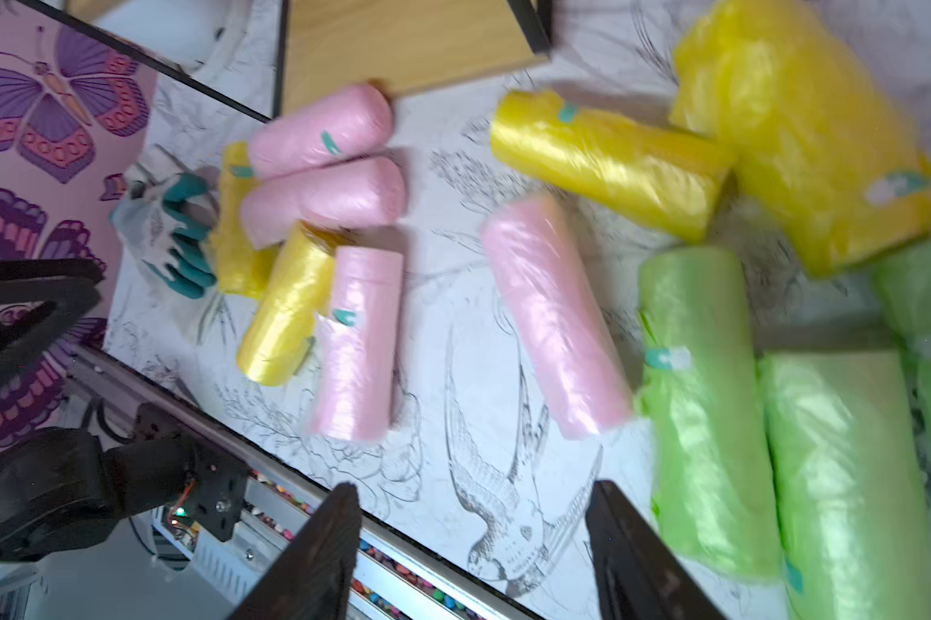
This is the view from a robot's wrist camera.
Query: how far to the yellow roll at (645, 170) from gripper tips in each direction
In cm, please.
Result: right 8.9 cm; up 3.8 cm; forward 15.2 cm
Query: Verify: TCP axis passes within 2 cm of the pale pink roll at (537, 265).
Result: no
Query: Operator check: the green roll at (713, 499) left or right of TCP?
Result: right
Query: Would a 3.2 cm advance of the TCP along its approach vector fall short of the green roll at (713, 499)?
Result: yes
